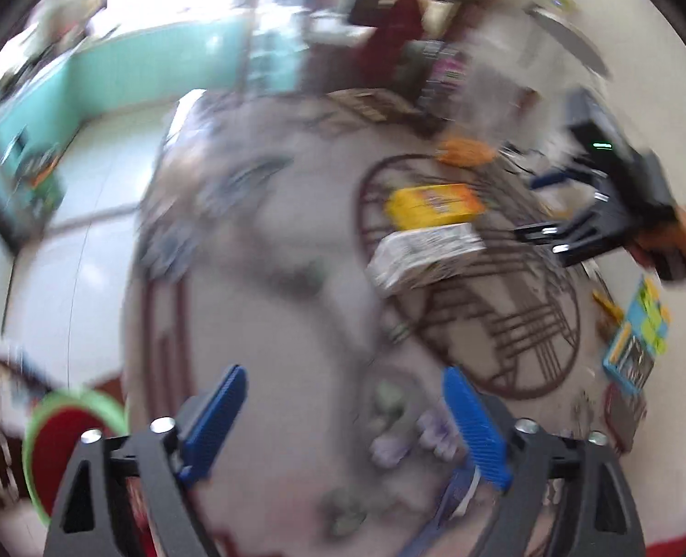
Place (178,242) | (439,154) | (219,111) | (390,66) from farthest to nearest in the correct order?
(390,66) → (439,154) → (219,111) → (178,242)

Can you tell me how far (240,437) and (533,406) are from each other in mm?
317

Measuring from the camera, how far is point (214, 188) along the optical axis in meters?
0.295

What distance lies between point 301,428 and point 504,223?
444 mm

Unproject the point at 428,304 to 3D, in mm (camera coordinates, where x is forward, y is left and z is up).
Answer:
(287, -91, -27)

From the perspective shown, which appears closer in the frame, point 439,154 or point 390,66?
point 439,154

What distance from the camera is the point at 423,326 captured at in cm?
27.1

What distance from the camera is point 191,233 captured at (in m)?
0.256

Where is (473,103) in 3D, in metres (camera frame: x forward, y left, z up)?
(0.383, -0.223, 0.309)

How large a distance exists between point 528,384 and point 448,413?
0.428ft

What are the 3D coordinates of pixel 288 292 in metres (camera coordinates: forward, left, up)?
(0.252, 0.049, -0.012)

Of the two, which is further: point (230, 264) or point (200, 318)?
point (230, 264)

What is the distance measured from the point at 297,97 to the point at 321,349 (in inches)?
19.26

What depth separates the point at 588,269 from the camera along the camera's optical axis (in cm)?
45.9

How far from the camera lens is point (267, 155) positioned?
1.144 feet

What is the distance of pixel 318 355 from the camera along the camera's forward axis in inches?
8.99

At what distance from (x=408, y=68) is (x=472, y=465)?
128.5cm

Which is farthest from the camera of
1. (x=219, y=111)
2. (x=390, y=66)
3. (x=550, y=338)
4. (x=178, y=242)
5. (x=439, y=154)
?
(x=390, y=66)

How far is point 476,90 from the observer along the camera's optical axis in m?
0.366

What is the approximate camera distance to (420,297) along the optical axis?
289mm

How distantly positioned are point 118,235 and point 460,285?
1387mm

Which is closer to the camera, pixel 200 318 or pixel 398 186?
pixel 200 318

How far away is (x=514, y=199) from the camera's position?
0.493 metres
